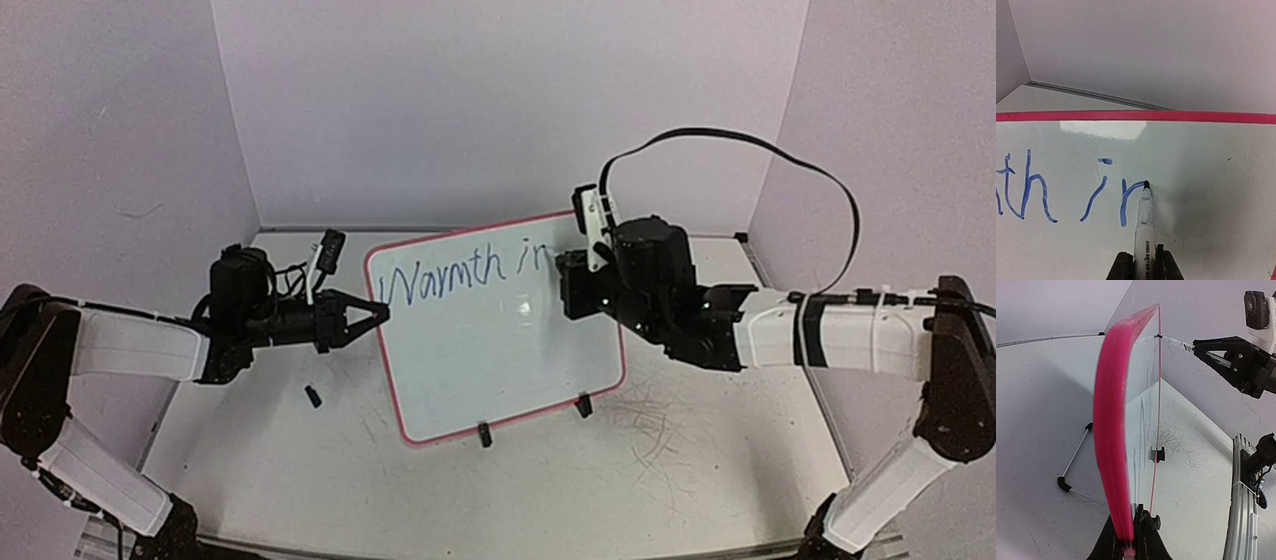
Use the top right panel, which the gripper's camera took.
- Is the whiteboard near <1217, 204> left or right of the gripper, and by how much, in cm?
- That's 4.3 centimetres right.
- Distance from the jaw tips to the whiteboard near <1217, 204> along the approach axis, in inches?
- 1.7 inches in the pointing direction.
